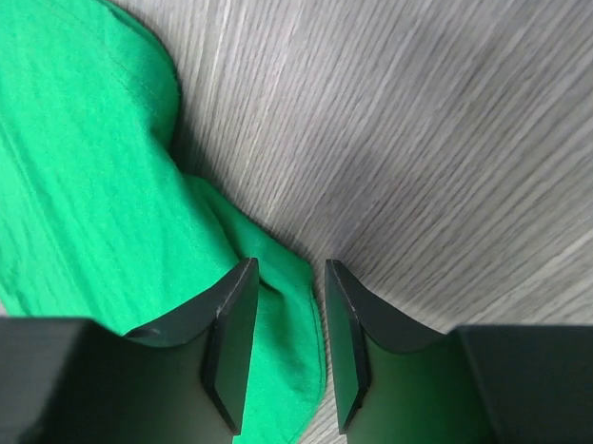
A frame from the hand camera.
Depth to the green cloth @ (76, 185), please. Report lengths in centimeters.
Close to 25.5 centimeters.
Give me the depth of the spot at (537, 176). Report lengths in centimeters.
That's 9.9 centimeters.
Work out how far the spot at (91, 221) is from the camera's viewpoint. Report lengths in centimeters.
26.2 centimeters or so.
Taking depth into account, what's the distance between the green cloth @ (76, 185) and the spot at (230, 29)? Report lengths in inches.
My estimate is 7.0 inches.
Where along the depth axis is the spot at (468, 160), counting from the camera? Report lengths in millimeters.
108 millimeters, roughly.
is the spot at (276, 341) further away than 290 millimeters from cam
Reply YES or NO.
NO
